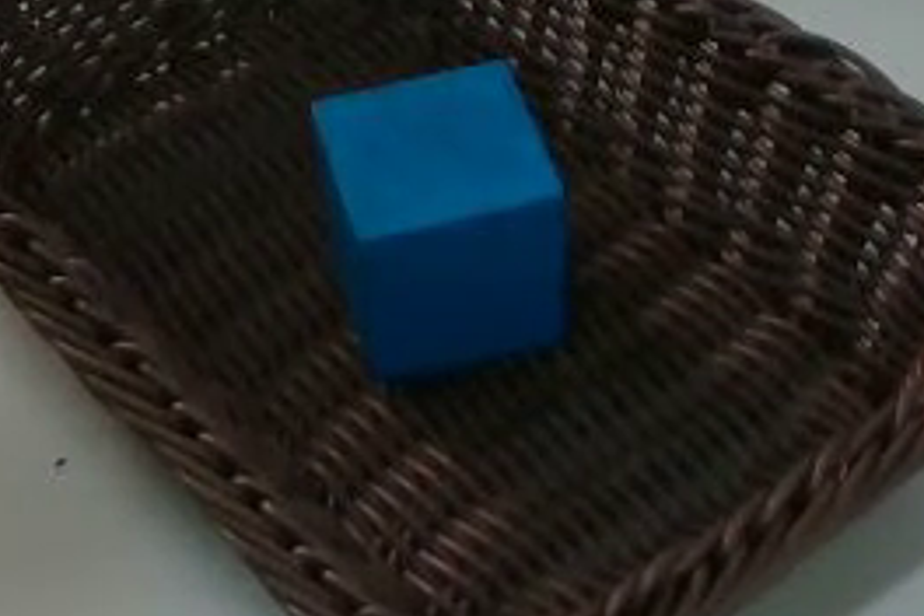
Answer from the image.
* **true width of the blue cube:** 5.4 cm
